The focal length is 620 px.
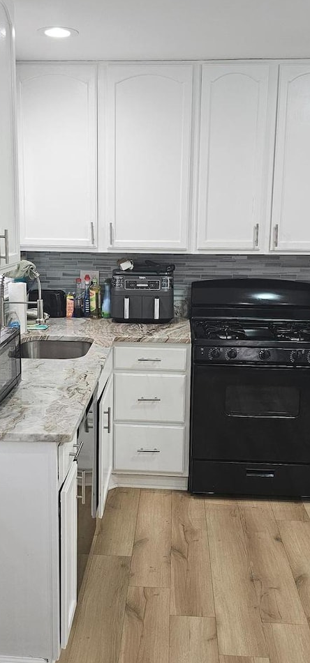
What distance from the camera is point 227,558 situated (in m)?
2.87

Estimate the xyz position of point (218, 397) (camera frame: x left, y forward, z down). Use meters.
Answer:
(-0.34, 3.35, 0.35)

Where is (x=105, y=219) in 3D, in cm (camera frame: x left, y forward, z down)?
(28, 351, -63)

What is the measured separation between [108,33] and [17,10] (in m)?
0.48

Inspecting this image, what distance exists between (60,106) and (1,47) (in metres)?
1.16

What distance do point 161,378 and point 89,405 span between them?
975 mm

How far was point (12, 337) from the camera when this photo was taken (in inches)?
89.4

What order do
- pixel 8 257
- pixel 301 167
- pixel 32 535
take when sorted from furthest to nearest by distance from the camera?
1. pixel 301 167
2. pixel 8 257
3. pixel 32 535

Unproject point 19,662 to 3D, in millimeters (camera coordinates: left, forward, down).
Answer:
(453, 2088, 1111)

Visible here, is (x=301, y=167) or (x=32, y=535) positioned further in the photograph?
(x=301, y=167)

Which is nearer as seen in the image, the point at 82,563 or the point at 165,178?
the point at 82,563

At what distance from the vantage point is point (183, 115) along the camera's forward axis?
337 centimetres

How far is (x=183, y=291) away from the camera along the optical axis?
393 cm

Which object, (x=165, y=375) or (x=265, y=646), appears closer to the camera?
(x=265, y=646)

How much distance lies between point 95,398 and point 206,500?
1194 mm

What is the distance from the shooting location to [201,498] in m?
3.49

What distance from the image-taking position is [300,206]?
3.45 metres

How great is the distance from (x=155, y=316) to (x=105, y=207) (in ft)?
2.23

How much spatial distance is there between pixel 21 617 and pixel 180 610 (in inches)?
28.2

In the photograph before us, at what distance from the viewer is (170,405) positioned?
11.3ft

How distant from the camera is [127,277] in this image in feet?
11.6

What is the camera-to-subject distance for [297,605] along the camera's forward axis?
2.55 m

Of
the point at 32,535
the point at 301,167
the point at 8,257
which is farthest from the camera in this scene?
the point at 301,167
